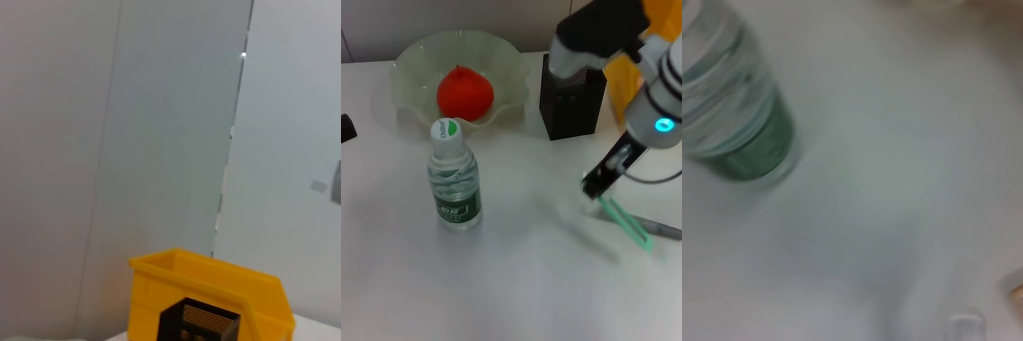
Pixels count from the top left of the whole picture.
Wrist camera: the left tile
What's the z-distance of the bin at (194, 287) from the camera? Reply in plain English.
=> The range from the camera to the bin at (194, 287) is 57.1 cm.
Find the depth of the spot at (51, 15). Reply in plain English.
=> The camera is separated from the spot at (51, 15) by 51.4 cm.
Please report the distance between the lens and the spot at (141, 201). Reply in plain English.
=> In this image, the depth of the spot at (141, 201) is roughly 71.9 cm.
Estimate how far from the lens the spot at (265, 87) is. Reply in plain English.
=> The estimated depth of the spot at (265, 87) from the camera is 91.8 cm.
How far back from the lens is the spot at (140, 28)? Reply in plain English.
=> As far as I can tell, the spot at (140, 28) is 64.7 cm from the camera.
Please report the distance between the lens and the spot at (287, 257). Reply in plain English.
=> The range from the camera to the spot at (287, 257) is 90.3 cm.
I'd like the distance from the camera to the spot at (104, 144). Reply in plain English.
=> The spot at (104, 144) appears at a camera distance of 62.4 cm.
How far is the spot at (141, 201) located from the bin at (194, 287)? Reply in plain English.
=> In the real scene, the spot at (141, 201) and the bin at (194, 287) are separated by 19.7 cm, point to point.
